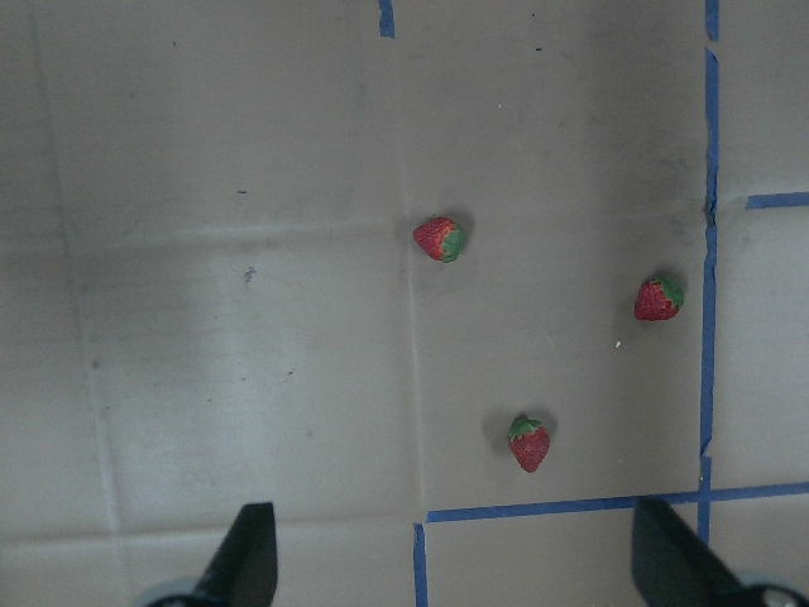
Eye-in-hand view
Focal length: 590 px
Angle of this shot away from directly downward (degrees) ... 9
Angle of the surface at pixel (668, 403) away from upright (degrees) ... 90
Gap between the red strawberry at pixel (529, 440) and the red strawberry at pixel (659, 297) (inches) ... 4.3
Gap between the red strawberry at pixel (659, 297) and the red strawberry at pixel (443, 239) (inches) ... 5.4
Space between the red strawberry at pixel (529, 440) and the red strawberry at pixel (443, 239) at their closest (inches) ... 5.5
